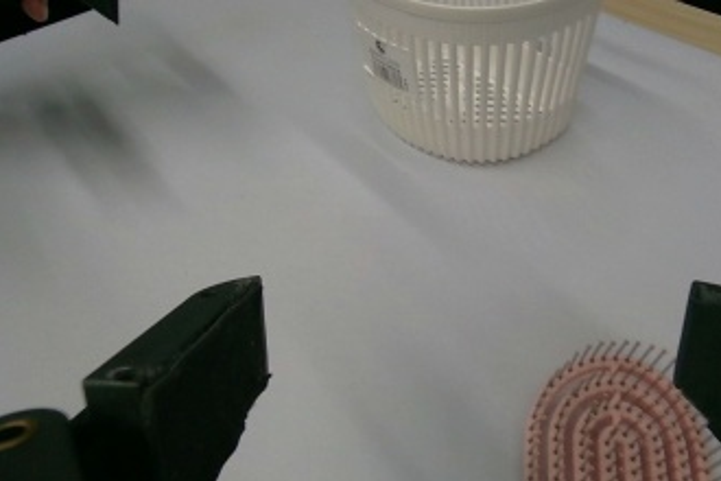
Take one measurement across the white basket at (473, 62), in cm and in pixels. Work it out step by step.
True span: about 12.6 cm
Edge pixels: (368, 80), (577, 80)
Span in pixels = 577 - 368 = 209 px
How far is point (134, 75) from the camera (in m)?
0.397
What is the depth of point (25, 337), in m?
0.252
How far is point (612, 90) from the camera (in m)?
0.332
